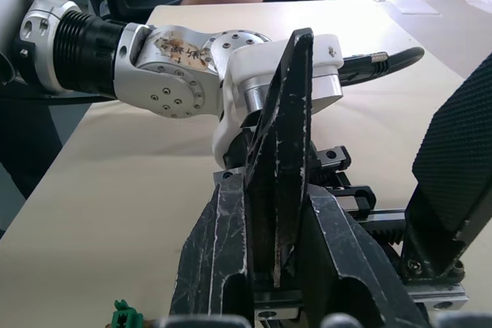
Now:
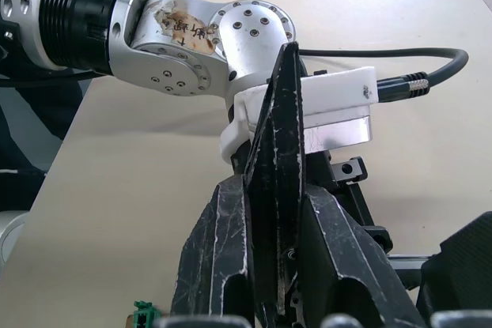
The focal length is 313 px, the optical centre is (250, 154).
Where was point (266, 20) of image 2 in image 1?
[251, 41]
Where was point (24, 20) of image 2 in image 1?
[40, 40]
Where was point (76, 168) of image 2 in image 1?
[69, 183]
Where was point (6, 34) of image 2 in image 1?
[22, 51]
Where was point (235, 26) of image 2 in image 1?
[224, 46]
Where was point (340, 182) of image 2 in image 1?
[327, 169]
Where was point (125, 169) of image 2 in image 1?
[119, 182]
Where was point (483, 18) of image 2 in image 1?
[432, 62]
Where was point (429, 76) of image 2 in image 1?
[388, 55]
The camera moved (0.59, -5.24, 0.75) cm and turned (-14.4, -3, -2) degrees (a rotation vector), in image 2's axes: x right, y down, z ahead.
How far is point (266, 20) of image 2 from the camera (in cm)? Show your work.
In image 1: (251, 41)
Lens distortion: small
Without the rotation = (251, 41) rotated by (14.4, 3, 2) degrees = (275, -59)
Disparity in y = -59 − 20 = -79 px
Pixels from centre = -59 − 154 = -213 px
Depth = (focal length × move down − pixels from centre × move ahead) ÷ disparity = (313 × (-5.24) − (-213) × 0.75) ÷ (-79) = (-1640.12 − (-159.75)) ÷ (-79) = -1480.37 ÷ (-79) = 18.7 cm
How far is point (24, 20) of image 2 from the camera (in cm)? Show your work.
In image 1: (40, 40)
Lens distortion: too large to triangulate
Estimated depth ≈ 17.8 cm
